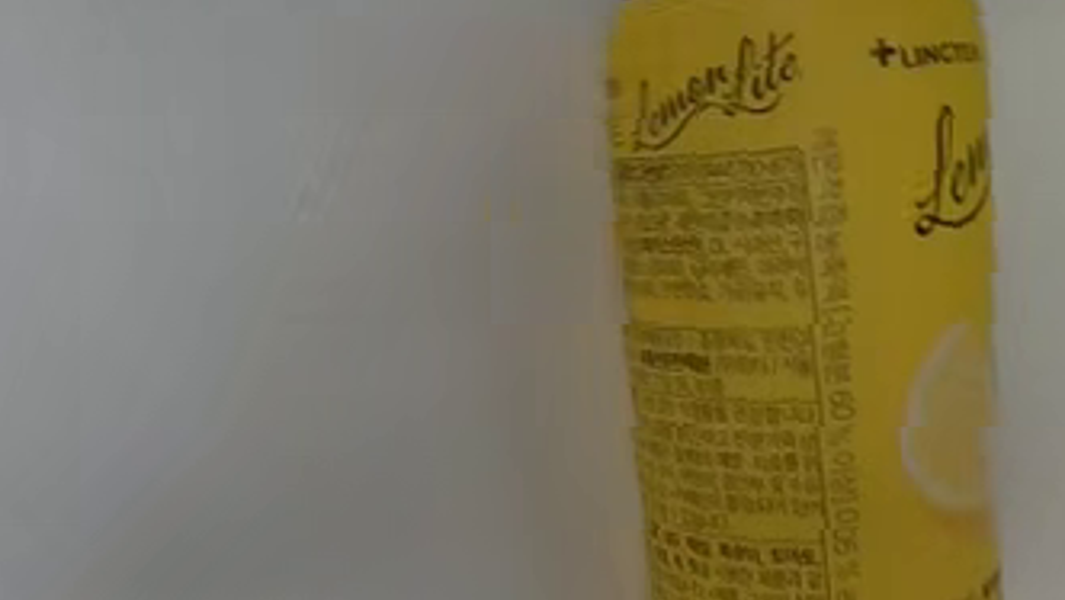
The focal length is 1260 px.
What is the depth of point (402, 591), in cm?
23.9
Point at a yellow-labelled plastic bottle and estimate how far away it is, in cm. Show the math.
Position in the image: (803, 165)
Endpoints: (631, 317), (990, 299)
Size in the image = √((990 − 631)² + (317 − 299)²) = 359 px
True size ≈ 5.7 cm
Distance = focal length × true size ÷ size in the image = 1260 × 5.7 ÷ 359 = 20.0 cm
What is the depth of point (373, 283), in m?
0.225
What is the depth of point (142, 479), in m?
0.218
